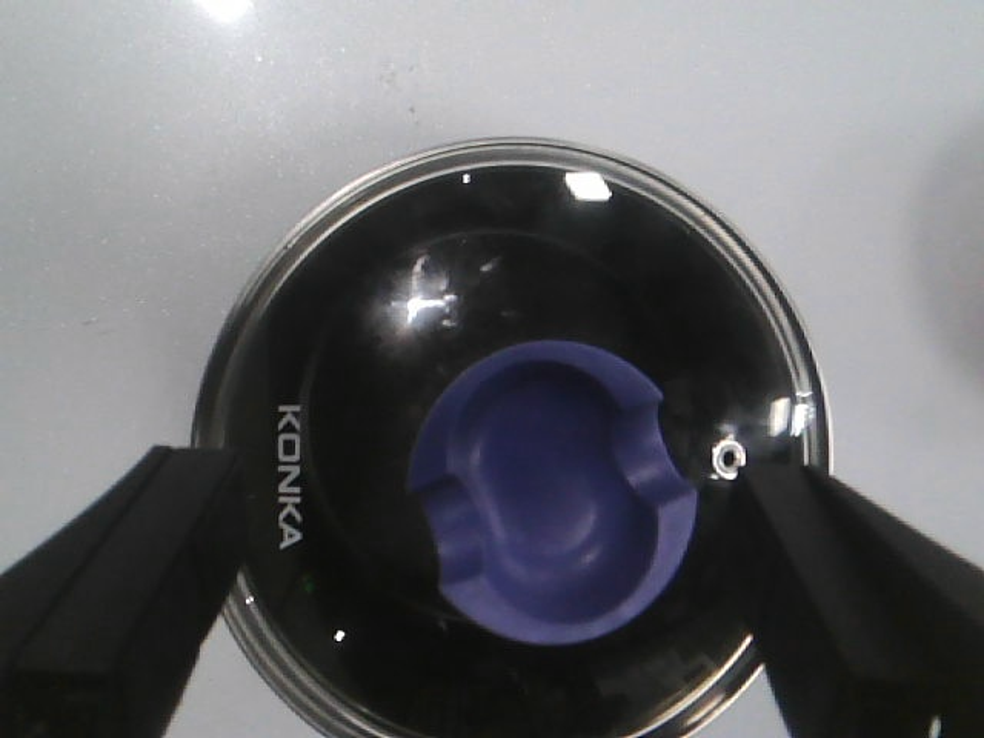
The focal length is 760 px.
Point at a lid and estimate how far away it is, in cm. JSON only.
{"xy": [354, 349], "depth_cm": 26.2}
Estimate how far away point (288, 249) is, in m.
0.20
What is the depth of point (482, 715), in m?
0.20
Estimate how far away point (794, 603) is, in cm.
9.3
